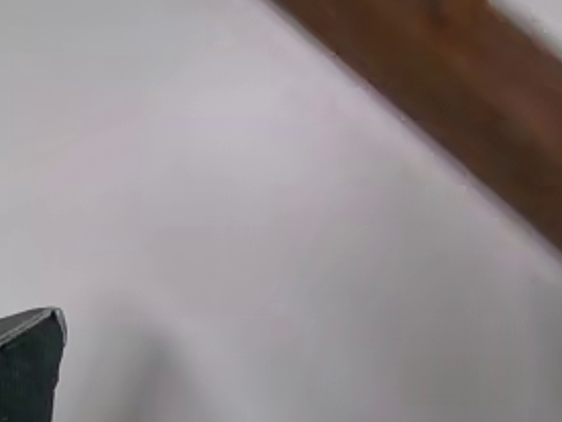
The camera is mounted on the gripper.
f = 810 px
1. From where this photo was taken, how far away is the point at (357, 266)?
About 6.0 in from the camera.
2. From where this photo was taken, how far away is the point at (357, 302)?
About 5.8 in from the camera.
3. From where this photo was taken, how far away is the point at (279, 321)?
About 5.6 in from the camera.
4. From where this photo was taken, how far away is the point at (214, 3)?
About 7.8 in from the camera.
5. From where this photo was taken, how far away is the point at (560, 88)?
About 6.5 in from the camera.
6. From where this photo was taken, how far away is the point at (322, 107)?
About 7.1 in from the camera.
